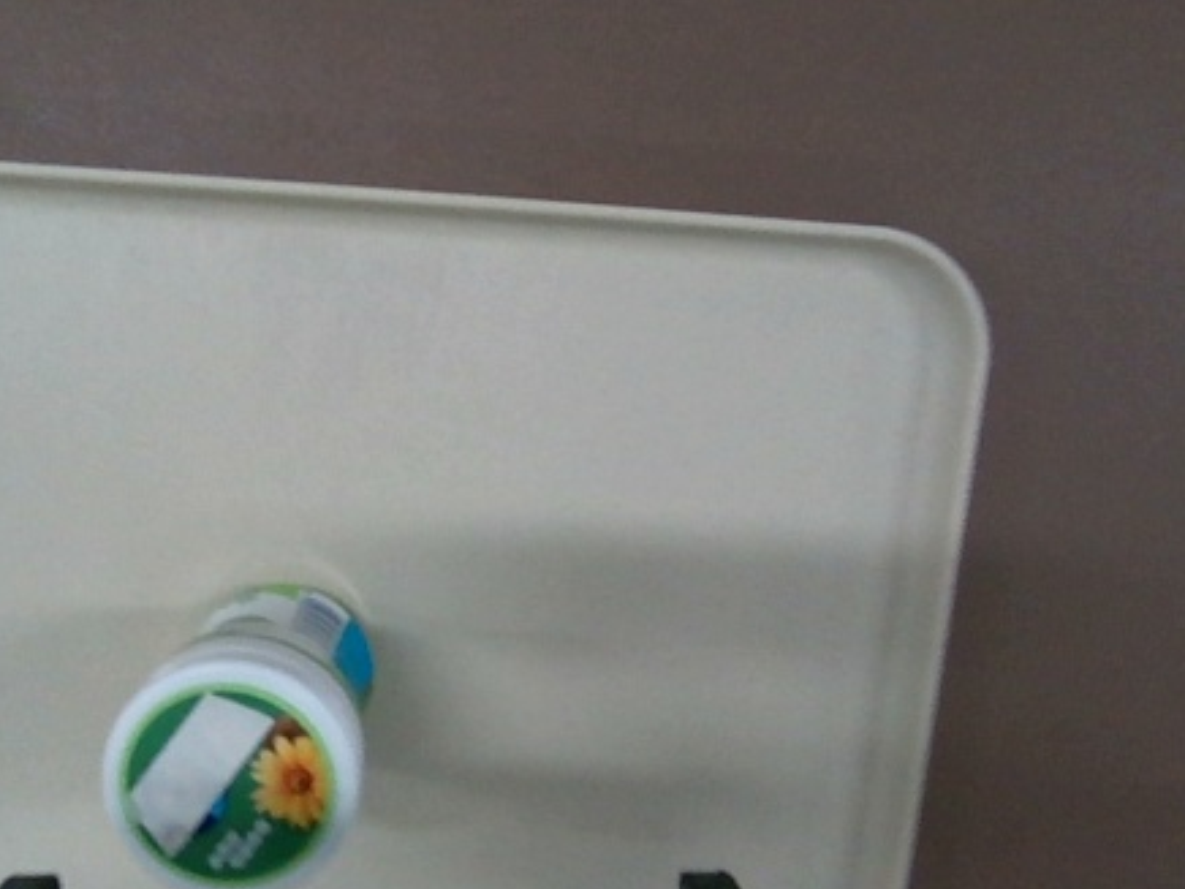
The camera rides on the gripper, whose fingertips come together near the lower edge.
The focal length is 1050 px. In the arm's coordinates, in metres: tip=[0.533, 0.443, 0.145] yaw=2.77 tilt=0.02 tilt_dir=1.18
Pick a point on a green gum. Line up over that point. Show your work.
Green gum: pixel (240, 748)
Spot straight below the gripper: (411, 630)
Error right in the image: about -0.029 m
Error up in the image: about 0.003 m
Image right, in the arm's axes = (cos(yaw), sin(yaw)) = (cos(2.77), sin(2.77)) = (-0.932, 0.363)
Image up, in the arm's axes = (-sin(yaw), cos(yaw)) = (-0.363, -0.932)
Move = error right * image right + error up * image up = -0.029 * (-0.932, 0.363) + 0.003 * (-0.363, -0.932) = (0.026, -0.013) m
Goal = tip + move = (0.533, 0.443) + (0.026, -0.013) = (0.559, 0.430) m
Distance to move = sqrt(0.026^2 + (-0.013)^2) = 0.029 m
Lined up before the move (within 0.02 m)? 0.029 >= 0.02, so no
